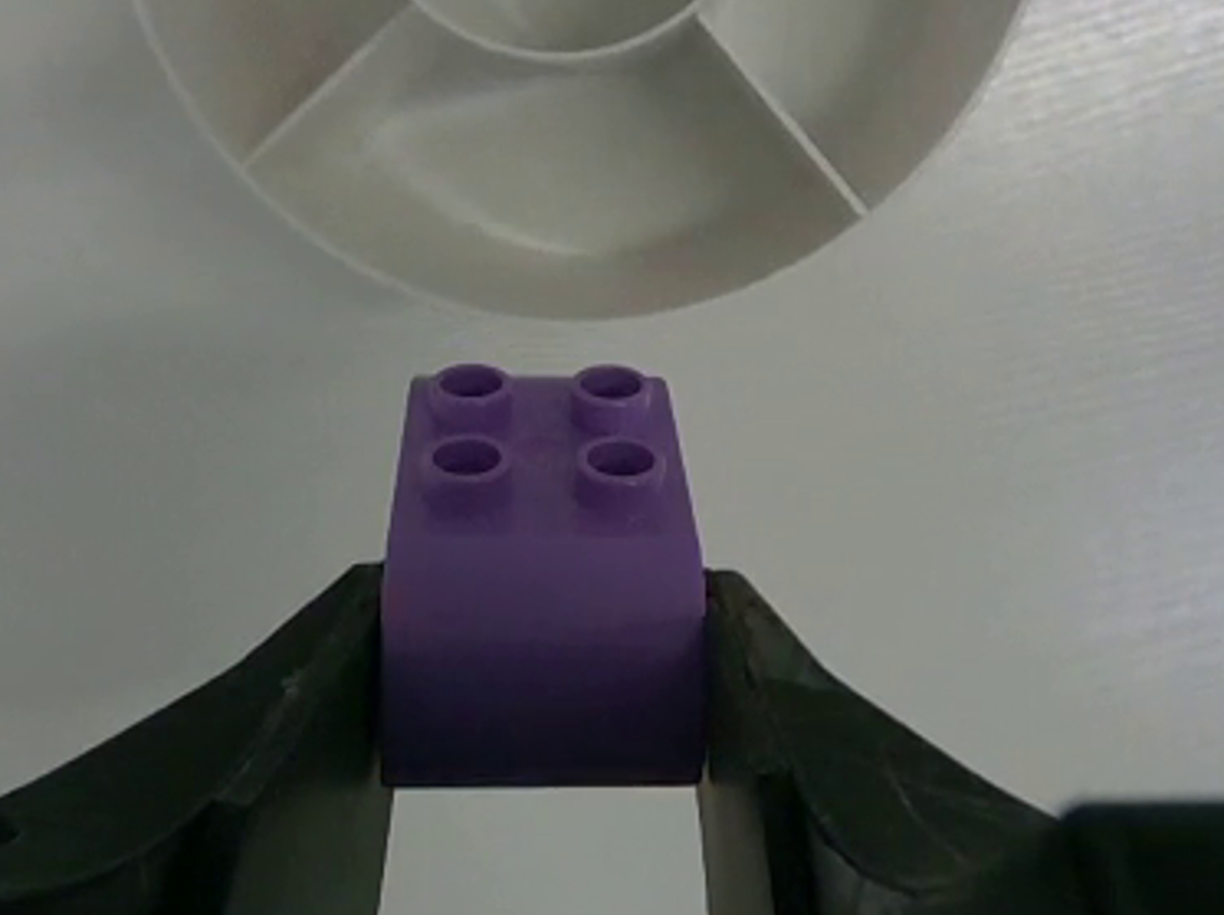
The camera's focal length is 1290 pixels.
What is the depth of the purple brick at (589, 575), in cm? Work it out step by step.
Real span: about 3.1 cm
Edges: (385, 575), (703, 575)
Span in pixels = 703 - 385 = 318 px
Distance from the camera = focal length * real span / span in pixels = 1290 * 3.1 / 318 = 12.6 cm
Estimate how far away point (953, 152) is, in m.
0.294
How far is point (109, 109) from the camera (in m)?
0.307
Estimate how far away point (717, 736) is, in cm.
10.9
